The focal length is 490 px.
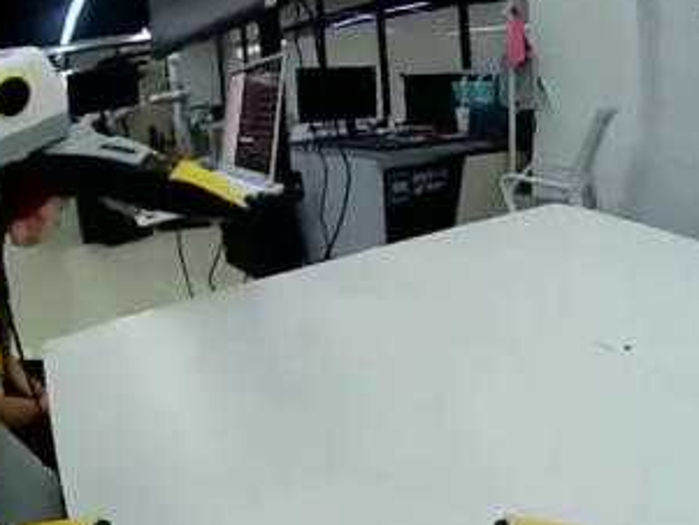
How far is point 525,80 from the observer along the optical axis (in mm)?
2458

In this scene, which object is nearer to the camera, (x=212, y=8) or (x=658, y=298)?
(x=658, y=298)

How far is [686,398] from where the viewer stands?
0.41 meters

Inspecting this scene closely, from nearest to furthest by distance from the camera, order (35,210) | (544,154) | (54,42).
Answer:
(35,210), (544,154), (54,42)

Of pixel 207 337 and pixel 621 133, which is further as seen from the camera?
pixel 621 133

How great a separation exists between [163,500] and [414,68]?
4266 mm

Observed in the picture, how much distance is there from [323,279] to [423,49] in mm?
3753

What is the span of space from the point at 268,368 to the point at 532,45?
8.374ft

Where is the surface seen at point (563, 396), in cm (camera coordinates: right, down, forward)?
(21.6, 12.8, 44.6)

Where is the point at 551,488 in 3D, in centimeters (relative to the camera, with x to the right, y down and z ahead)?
(16.2, 17.0, 33.0)

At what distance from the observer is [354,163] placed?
2347 millimetres

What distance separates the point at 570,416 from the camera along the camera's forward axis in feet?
1.35

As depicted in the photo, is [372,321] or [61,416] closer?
[61,416]

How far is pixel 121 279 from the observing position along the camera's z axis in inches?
113.35

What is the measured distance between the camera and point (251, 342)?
0.57m

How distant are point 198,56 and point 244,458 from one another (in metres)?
5.61

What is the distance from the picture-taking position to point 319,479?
1.170 ft

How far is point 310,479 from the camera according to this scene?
14.04 inches

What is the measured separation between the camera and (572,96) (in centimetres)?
229.5

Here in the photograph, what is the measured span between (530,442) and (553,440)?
2.2cm

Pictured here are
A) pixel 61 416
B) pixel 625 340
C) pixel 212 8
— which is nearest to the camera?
pixel 61 416

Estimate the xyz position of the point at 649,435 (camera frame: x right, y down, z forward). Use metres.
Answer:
(0.282, 0.151, 0.373)

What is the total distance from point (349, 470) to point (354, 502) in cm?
3.7
